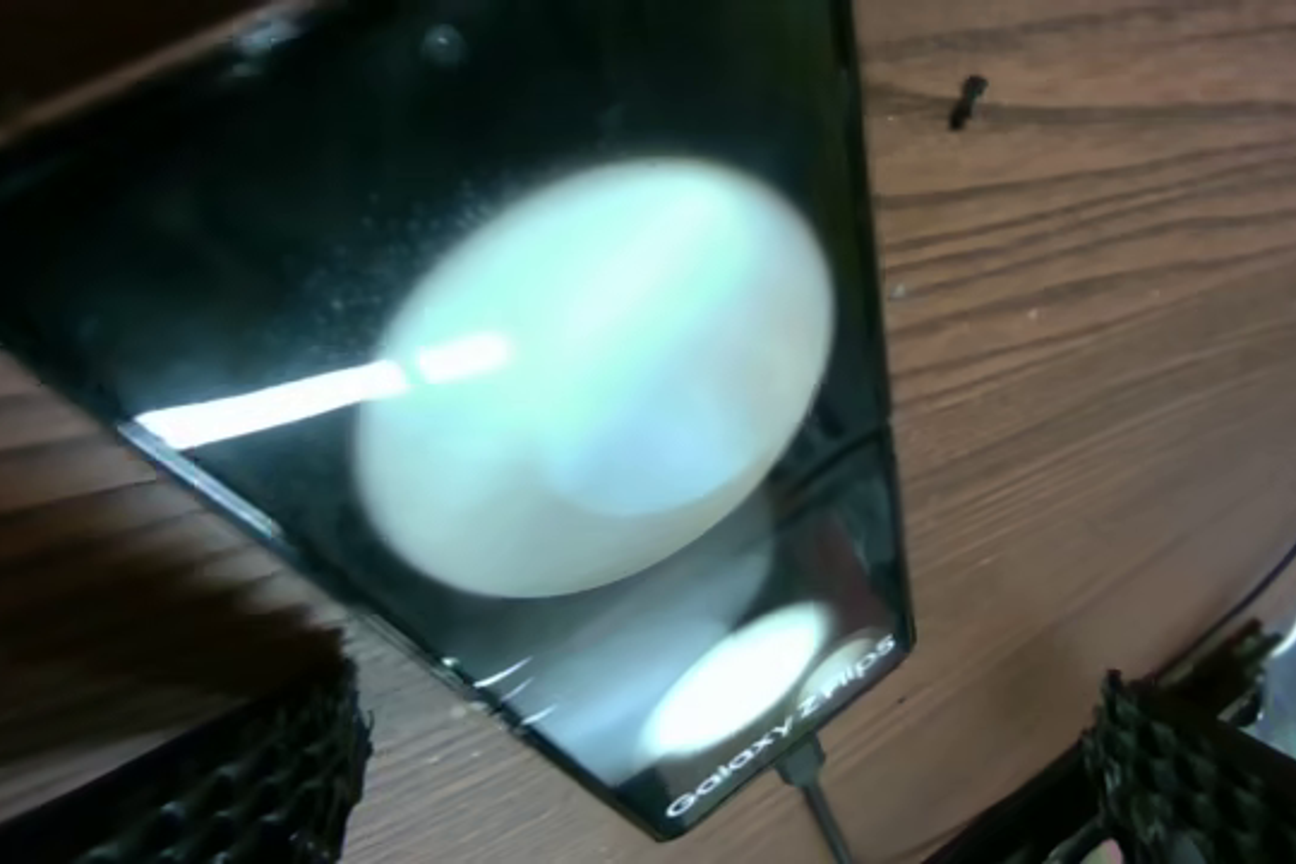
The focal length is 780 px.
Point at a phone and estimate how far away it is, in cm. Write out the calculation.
Location: (567, 409)
Opposite edges: (144, 454), (887, 381)
Apparent size = sqrt((887 - 144)^2 + (454 - 381)^2) = 747 px
Physical size ≈ 8.9 cm
Distance from the camera = focal length * physical size / apparent size = 780 * 8.9 / 747 = 9.3 cm
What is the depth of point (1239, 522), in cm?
31.6
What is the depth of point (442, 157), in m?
0.064
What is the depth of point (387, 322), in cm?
6.9
